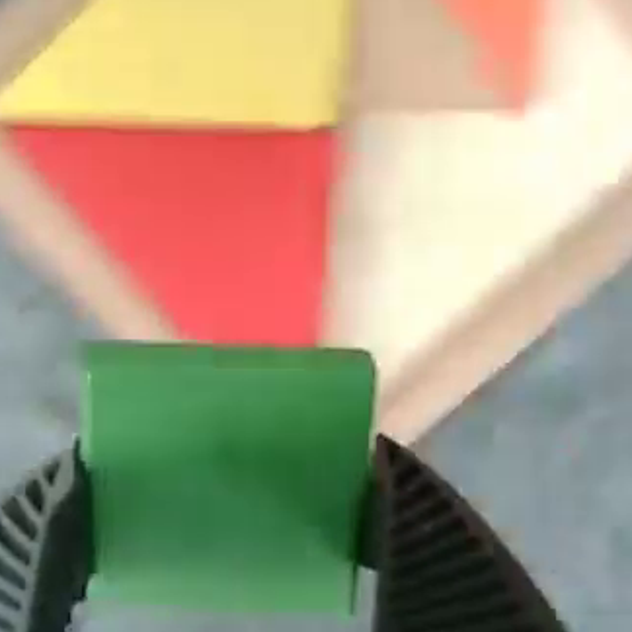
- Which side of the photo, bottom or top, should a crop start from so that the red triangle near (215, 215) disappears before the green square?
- Top.
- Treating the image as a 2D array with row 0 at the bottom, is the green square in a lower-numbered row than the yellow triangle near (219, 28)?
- Yes.
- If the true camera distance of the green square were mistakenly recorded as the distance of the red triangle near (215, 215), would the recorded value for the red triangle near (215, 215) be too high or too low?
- Too low.
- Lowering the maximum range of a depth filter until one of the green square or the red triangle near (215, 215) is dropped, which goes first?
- The red triangle.
